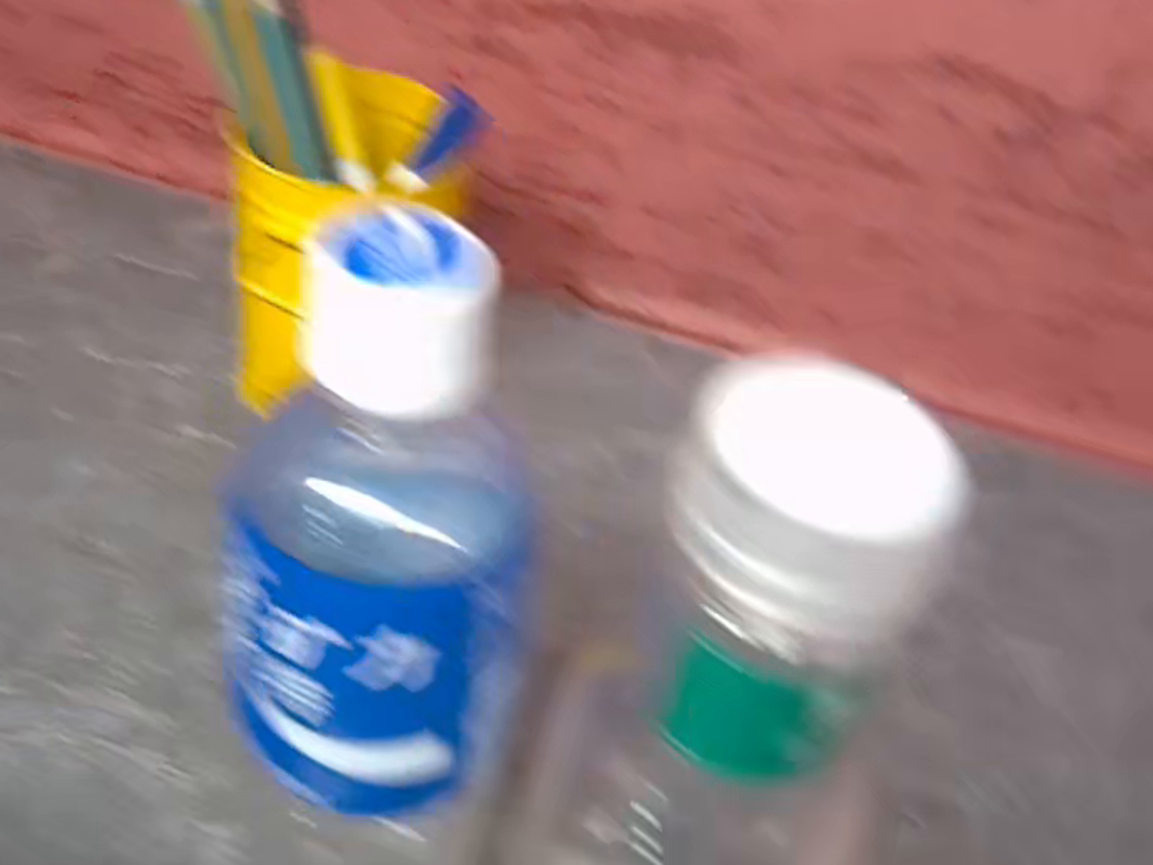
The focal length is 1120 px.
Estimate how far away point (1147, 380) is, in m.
0.53
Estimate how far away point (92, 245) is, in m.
0.56
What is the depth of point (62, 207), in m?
0.59
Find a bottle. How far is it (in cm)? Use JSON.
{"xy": [692, 800], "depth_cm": 20.2}
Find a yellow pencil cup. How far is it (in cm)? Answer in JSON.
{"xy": [282, 205], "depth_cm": 40.3}
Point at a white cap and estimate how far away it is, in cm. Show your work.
Position in the image: (403, 273)
Endpoints: (392, 418), (406, 205)
Span in the image = sqrt((406 - 392)^2 + (418 - 205)^2) = 213 px
Real span: about 3.4 cm
Depth = focal length * real span / span in the image = 1120 * 3.4 / 213 = 17.9 cm
